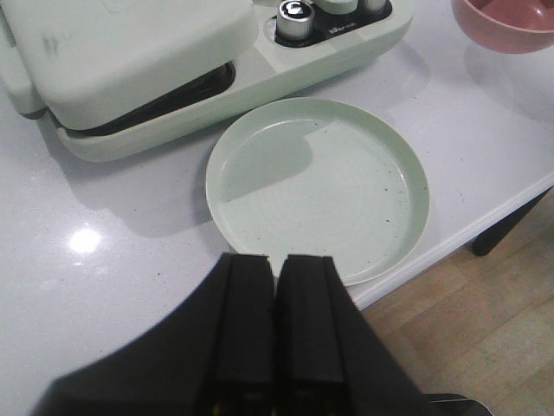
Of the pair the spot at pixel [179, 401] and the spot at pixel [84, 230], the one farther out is the spot at pixel [84, 230].
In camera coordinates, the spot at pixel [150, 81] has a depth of 11.7 inches.
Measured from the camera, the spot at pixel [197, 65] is 12.1 inches away.
